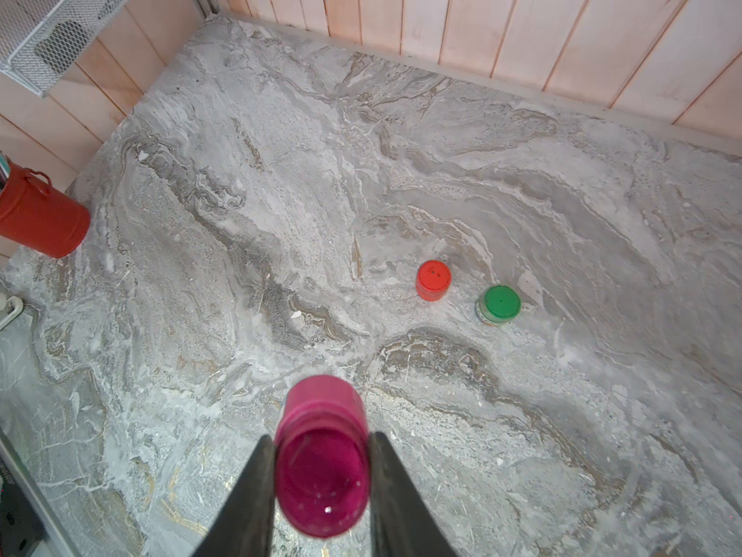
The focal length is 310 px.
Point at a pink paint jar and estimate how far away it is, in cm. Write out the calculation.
Location: (323, 470)
Endpoints: (276, 456), (367, 456)
Apparent size = 367 - 276 = 91 px
Physical size ~ 2.5 cm
Depth = focal length * physical size / apparent size = 310 * 2.5 / 91 = 8.5 cm
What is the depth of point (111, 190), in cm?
51.9
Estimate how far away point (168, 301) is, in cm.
42.3
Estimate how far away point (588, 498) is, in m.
0.262
